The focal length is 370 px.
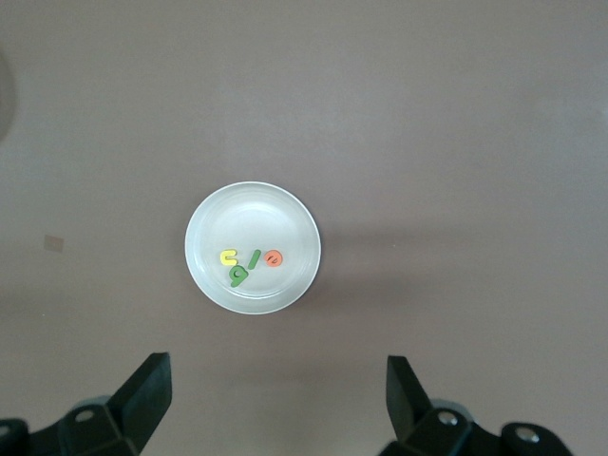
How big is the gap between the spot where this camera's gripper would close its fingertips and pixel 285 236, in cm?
39.3

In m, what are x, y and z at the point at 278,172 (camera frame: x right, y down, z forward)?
(-0.041, -0.084, 0.543)

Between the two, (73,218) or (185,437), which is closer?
(73,218)

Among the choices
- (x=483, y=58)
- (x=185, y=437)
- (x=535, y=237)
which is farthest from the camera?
(x=185, y=437)

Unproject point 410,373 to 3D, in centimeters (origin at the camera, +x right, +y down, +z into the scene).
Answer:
(3.7, 5.2, 13.1)

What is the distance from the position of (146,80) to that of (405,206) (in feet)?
1.376

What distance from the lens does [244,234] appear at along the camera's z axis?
0.554 metres

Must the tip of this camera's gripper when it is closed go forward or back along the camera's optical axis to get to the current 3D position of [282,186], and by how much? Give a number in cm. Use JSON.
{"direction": "forward", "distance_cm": 38.2}

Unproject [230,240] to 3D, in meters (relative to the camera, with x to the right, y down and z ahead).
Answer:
(-0.115, 0.017, 0.556)

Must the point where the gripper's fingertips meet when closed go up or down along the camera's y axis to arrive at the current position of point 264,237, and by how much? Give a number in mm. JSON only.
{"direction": "up", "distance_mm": 48}

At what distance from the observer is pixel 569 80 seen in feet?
1.675

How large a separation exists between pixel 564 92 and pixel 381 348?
457mm

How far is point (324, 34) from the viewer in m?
0.512

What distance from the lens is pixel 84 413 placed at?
107 mm

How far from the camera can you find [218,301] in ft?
1.814

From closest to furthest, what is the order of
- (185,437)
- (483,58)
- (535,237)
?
(483,58)
(535,237)
(185,437)

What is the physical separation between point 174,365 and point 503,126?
24.53 inches

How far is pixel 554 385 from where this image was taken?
57.4 centimetres

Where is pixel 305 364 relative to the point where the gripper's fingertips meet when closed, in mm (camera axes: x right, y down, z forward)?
(9, 155, 422)

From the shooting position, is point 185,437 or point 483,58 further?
point 185,437

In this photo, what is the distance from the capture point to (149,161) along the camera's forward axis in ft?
1.792

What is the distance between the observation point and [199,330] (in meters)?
0.584

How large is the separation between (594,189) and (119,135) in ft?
2.306

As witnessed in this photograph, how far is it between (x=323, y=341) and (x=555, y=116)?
474 mm

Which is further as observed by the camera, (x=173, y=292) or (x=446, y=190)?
(x=173, y=292)

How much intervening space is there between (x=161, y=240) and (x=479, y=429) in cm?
53.5

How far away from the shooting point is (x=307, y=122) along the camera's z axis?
0.531 m
